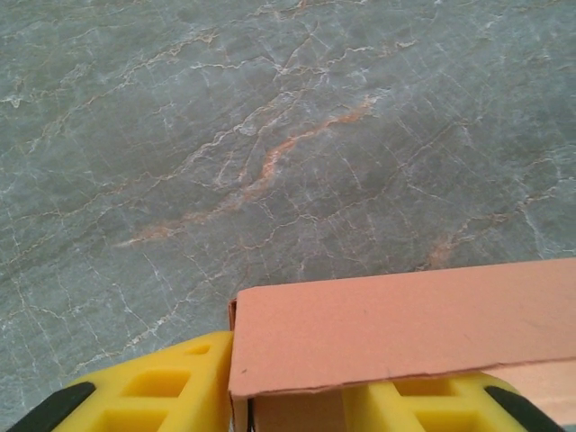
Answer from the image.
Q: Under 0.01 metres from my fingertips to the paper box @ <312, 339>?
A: No
